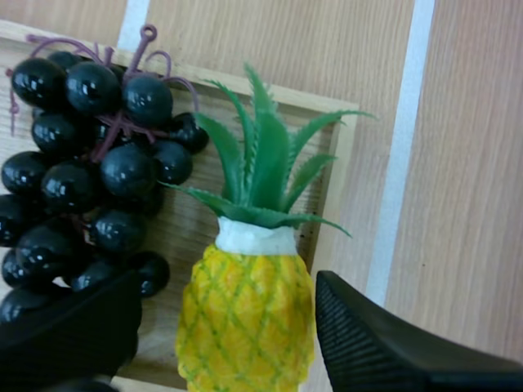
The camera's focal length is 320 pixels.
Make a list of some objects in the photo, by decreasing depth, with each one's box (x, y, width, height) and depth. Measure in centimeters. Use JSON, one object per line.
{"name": "wooden tray", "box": [0, 20, 357, 369], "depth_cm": 16.6}
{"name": "black grape bunch", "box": [0, 24, 208, 299], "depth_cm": 12.2}

